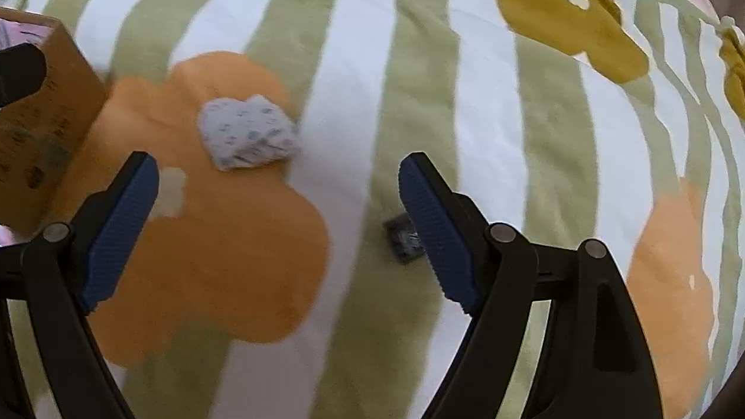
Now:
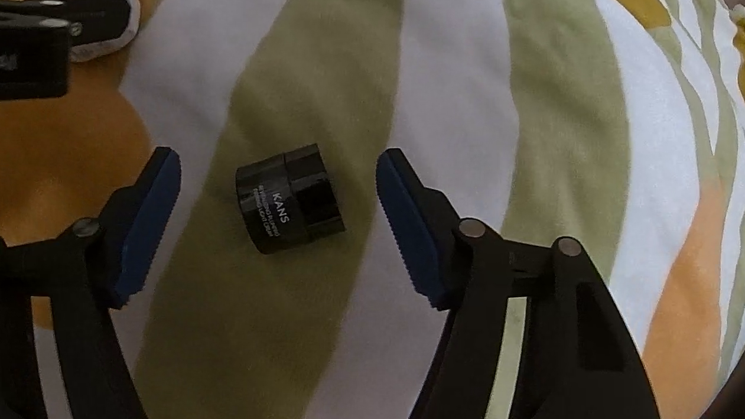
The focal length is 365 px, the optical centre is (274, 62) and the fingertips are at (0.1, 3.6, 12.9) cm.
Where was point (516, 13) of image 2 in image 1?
[527, 97]
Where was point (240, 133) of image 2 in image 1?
[376, 202]
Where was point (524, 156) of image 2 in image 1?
[531, 193]
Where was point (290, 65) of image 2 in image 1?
[392, 154]
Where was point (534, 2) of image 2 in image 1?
[539, 87]
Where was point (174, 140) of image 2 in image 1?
[337, 212]
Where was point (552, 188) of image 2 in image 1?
[549, 211]
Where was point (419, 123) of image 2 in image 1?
[470, 183]
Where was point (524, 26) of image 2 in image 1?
[531, 107]
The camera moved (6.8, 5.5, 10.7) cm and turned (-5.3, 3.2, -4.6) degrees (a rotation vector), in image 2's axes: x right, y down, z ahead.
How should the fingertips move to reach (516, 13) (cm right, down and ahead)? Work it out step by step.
Same point in image 1: (527, 97)
Lens distortion: too large to triangulate
Depth: about 18.6 cm
Right of the camera: about 14.8 cm
Down from the camera: about -3.0 cm
From the fingertips = (right, down, depth) - fingertips = (14.8, -3.0, 18.6) - (0.1, 3.6, 12.9) = (14.7, -6.6, 5.7) cm
Between the fingers? no
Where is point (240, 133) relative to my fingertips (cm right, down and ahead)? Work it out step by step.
Same point in image 1: (376, 202)
Lens distortion: too large to triangulate
Depth: about 15.2 cm
Right of the camera = (x - centre x) * depth / focal length = (240 - 274) * 15.2 / 365 = -1.4 cm
Down from the camera = (y - centre y) * depth / focal length = (133 - 62) * 15.2 / 365 = 3.0 cm
From the fingertips = (right, down, depth) - fingertips = (-1.4, 3.0, 15.2) - (0.1, 3.6, 12.9) = (-1.5, -0.6, 2.3) cm
Between the fingers? no
